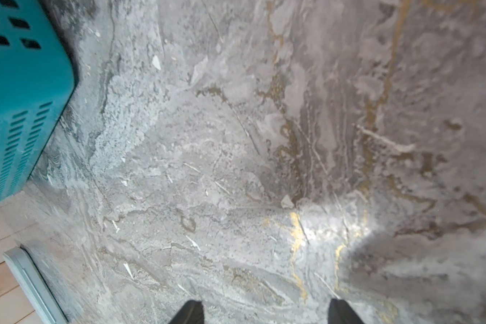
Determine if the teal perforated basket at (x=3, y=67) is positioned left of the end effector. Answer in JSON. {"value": true}
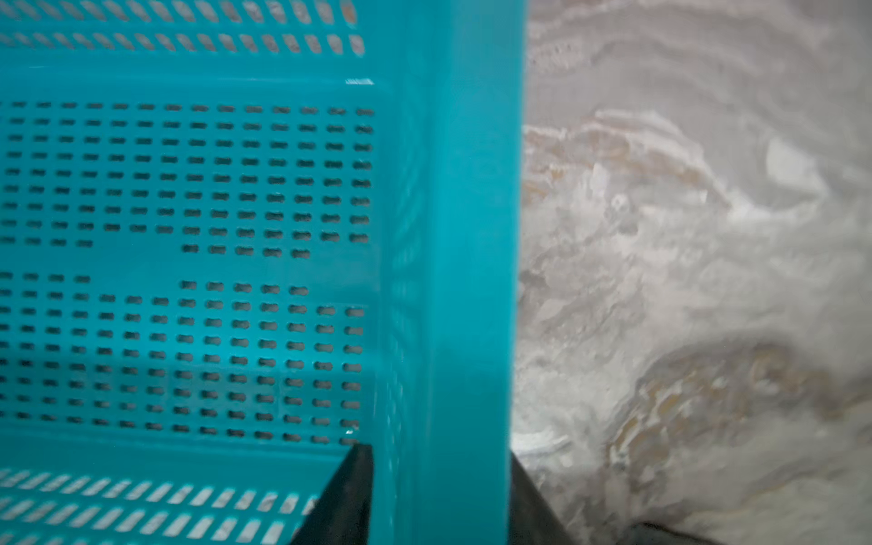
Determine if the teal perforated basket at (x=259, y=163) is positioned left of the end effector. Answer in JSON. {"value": true}
